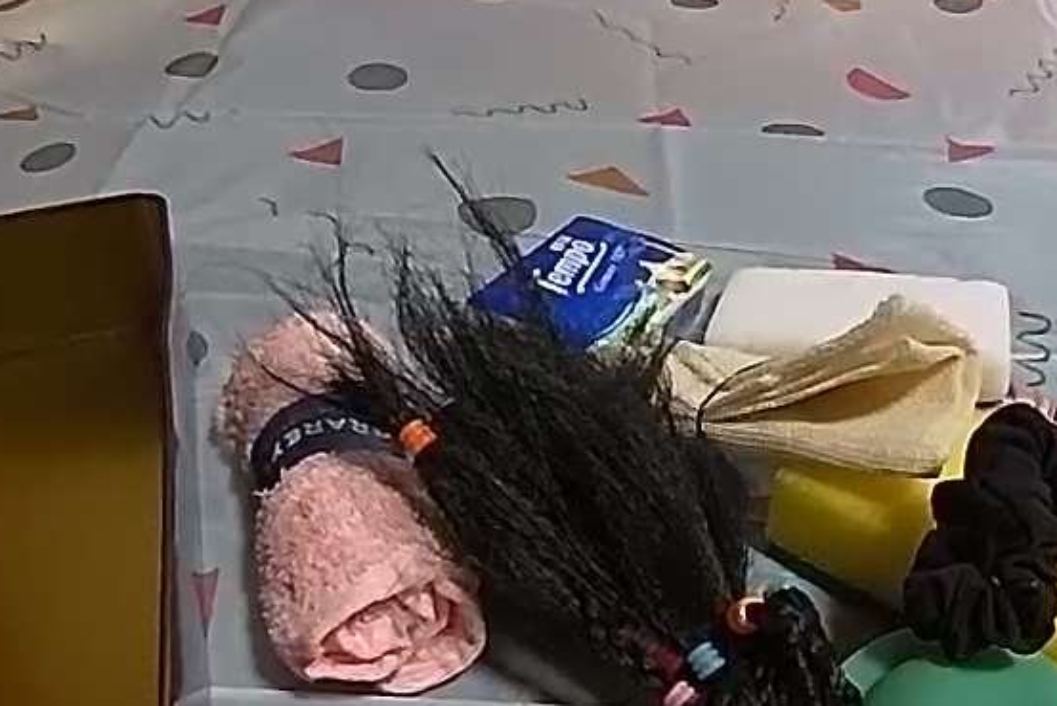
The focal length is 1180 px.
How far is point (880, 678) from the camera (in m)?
0.25
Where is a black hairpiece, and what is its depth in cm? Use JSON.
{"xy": [583, 471], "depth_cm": 25.6}
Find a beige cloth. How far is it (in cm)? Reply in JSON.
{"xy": [832, 385], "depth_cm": 29.6}
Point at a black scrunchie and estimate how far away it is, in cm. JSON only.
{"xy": [1033, 529], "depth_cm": 23.6}
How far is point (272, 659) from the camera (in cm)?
28.4
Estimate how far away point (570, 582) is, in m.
0.25
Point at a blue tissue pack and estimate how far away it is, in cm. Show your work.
Location: (574, 270)
Edge pixels: (525, 252), (675, 316)
Span in the image = sqrt((675 - 525)**2 + (316 - 252)**2) = 163 px
Physical span ~ 5.4 cm
Distance = focal length * physical span / span in the image = 1180 * 5.4 / 163 = 39.1 cm
